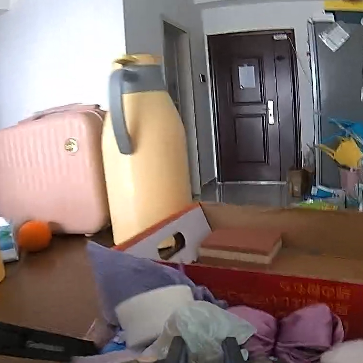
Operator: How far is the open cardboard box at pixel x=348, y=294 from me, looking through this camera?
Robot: 25.4 cm
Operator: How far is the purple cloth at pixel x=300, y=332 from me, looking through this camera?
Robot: 23.8 cm
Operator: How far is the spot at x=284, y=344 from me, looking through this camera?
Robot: 24.2 cm
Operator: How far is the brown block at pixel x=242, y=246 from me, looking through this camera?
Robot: 45.6 cm
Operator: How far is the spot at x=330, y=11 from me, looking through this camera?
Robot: 282.0 cm
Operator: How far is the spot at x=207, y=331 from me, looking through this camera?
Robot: 13.9 cm
